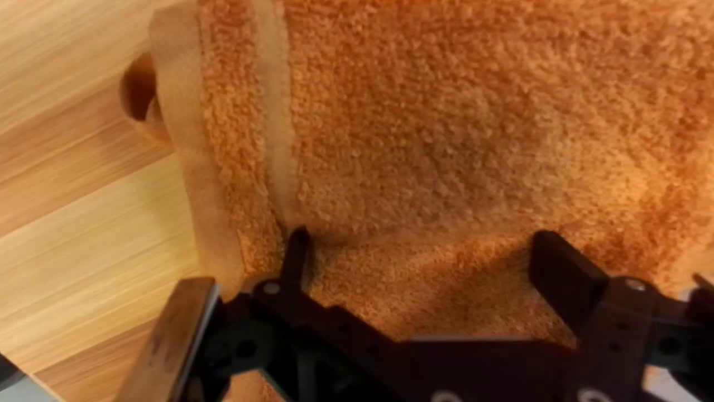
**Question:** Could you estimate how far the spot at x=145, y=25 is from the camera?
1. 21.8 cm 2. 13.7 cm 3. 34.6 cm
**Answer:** 2. 13.7 cm

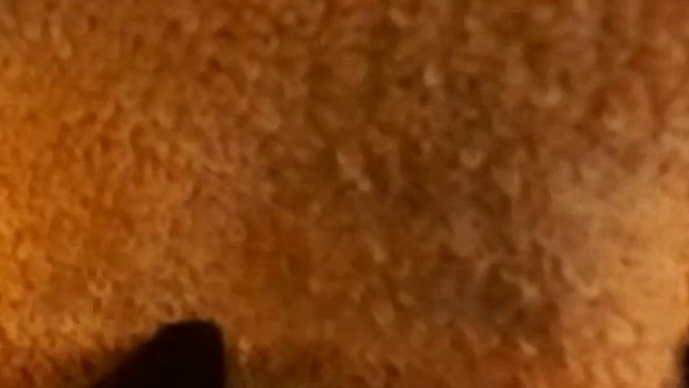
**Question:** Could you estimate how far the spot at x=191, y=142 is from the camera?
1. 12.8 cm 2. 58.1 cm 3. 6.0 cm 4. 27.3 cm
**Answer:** 1. 12.8 cm

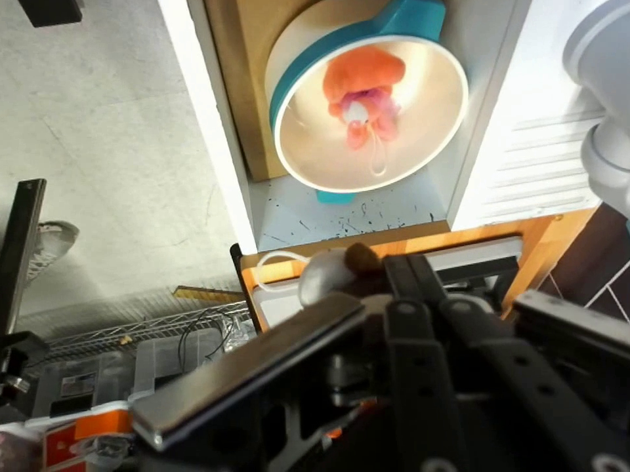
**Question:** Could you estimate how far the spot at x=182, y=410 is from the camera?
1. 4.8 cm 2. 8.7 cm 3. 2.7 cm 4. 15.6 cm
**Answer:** 2. 8.7 cm

